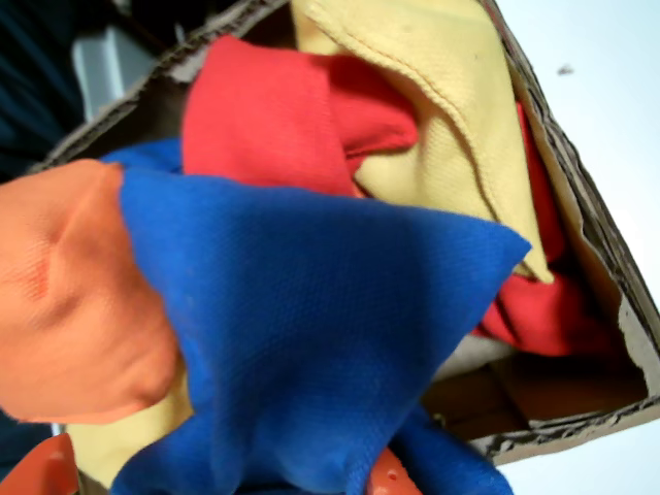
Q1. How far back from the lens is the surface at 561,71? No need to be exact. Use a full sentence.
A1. The range from the camera to the surface at 561,71 is 18 cm.

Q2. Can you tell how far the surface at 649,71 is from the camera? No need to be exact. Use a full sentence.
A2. The surface at 649,71 has a depth from the camera of 17 cm.

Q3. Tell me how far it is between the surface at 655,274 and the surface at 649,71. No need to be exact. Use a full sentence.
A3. From the surface at 655,274 to the surface at 649,71 it is 10 cm.

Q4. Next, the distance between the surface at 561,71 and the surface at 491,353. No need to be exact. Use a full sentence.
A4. Taking depth into account, the surface at 561,71 and the surface at 491,353 are 14 cm apart.

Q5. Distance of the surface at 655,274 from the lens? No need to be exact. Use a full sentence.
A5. As far as I can tell, the surface at 655,274 is 17 cm from the camera.

